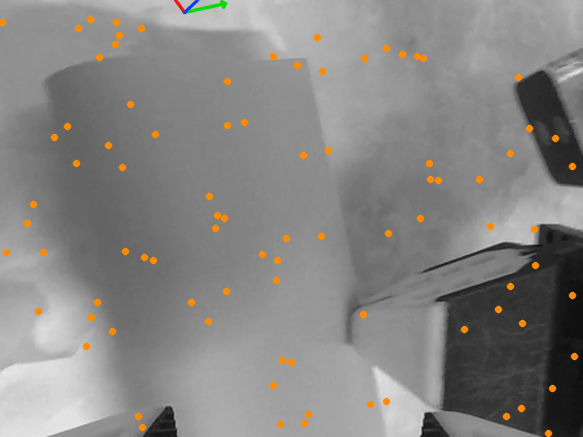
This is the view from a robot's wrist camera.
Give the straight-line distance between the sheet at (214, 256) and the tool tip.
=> 73mm
